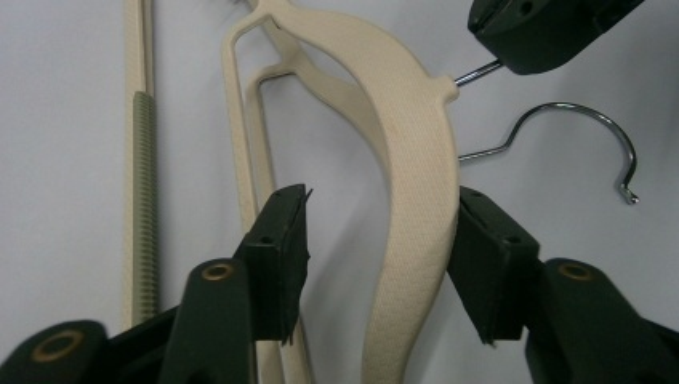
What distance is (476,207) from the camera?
8.4cm

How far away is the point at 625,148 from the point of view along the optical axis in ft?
0.46

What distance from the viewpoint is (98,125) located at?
0.17 metres

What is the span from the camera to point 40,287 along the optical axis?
13.6cm

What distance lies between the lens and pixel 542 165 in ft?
0.47

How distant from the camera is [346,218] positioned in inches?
5.47

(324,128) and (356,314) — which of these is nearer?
(356,314)

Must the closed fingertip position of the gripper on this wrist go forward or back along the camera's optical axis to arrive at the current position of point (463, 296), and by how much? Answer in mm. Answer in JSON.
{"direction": "back", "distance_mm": 29}

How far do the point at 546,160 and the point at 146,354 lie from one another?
0.15 metres

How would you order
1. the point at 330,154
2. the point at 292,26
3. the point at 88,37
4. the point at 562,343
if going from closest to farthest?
the point at 562,343 < the point at 292,26 < the point at 330,154 < the point at 88,37

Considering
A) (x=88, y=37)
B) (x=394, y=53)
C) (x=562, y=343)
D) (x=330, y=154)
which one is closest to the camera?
(x=562, y=343)

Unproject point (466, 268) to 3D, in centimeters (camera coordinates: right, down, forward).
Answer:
(3.0, 1.8, 8.3)

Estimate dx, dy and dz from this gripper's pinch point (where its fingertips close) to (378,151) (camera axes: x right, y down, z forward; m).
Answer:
(0.007, -0.025, 0.036)

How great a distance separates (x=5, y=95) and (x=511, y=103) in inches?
10.09

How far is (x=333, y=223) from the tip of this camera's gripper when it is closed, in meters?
0.03

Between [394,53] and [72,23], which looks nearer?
[394,53]

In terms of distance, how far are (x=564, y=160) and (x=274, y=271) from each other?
0.13 metres

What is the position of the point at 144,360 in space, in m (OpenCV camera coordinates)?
(-0.034, 0.030, 0.061)

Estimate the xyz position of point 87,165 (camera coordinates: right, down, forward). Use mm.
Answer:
(-117, -12, 160)

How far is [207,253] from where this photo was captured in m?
0.14

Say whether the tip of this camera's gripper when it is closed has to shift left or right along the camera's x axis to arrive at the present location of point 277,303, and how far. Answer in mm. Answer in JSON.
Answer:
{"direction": "left", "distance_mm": 23}

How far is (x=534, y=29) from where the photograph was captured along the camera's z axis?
3.16 inches

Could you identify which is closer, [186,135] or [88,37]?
[186,135]

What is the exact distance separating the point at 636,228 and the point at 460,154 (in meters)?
0.07

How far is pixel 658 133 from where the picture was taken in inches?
5.63

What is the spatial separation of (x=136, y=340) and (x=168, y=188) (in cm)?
10.2

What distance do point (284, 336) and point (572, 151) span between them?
0.449 feet
